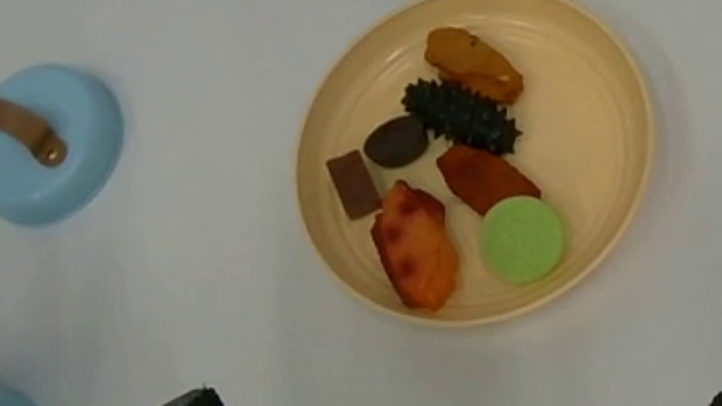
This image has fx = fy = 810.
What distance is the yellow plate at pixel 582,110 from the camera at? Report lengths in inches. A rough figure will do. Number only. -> 18
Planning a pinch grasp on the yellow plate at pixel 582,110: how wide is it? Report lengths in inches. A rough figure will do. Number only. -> 8
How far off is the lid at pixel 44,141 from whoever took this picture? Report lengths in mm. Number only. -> 502
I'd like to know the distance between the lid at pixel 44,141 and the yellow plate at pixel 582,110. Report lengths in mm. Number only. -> 332
